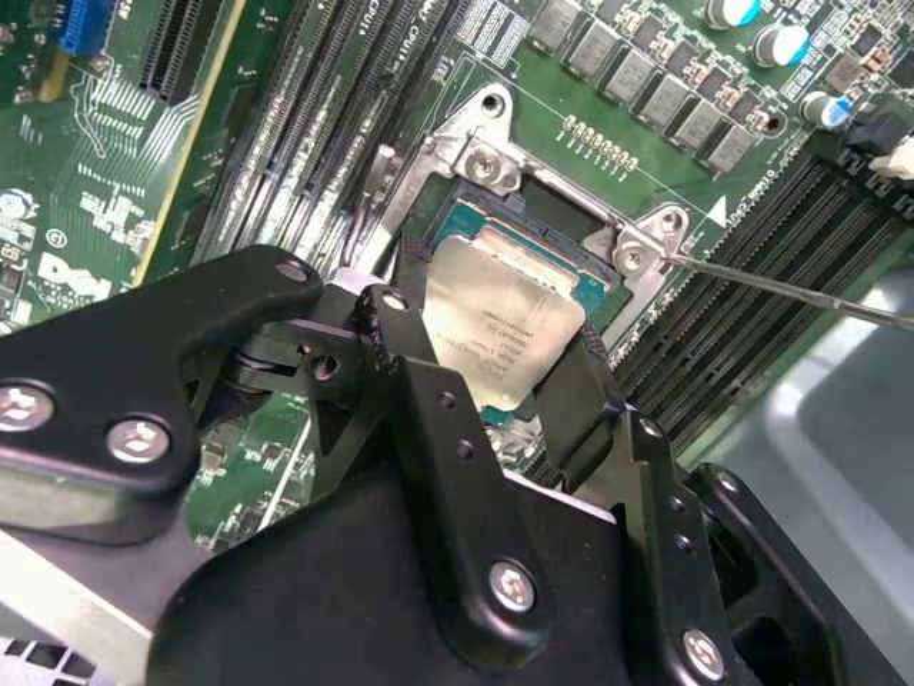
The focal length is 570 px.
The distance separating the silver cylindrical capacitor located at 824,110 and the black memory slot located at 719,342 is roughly 2.6 inches.
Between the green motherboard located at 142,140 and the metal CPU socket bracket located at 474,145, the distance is 3.3 inches.
